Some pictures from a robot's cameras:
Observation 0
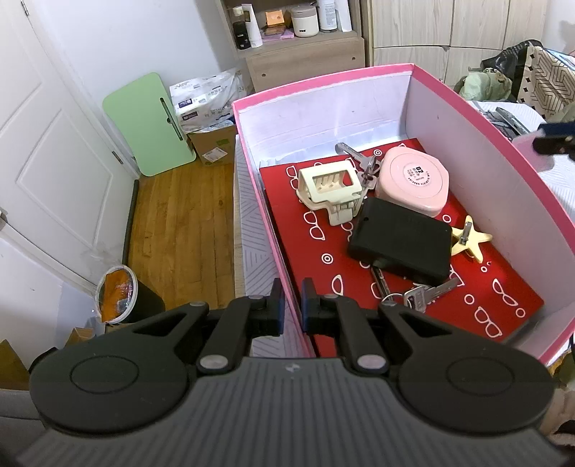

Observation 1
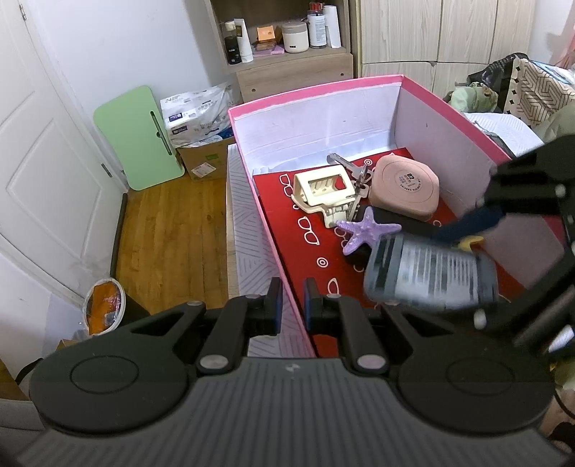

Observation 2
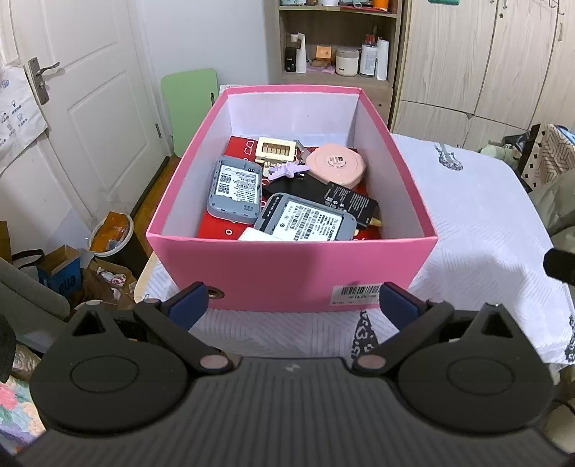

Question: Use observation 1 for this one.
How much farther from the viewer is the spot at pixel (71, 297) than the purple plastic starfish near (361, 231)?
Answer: The spot at pixel (71, 297) is 568 mm farther back.

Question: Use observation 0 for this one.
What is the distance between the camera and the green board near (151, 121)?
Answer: The camera is 1203 mm from the green board near (151, 121).

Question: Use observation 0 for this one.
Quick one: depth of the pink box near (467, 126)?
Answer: 208 mm, roughly.

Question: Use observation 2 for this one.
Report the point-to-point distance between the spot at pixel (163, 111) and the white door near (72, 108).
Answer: It's about 704 mm.

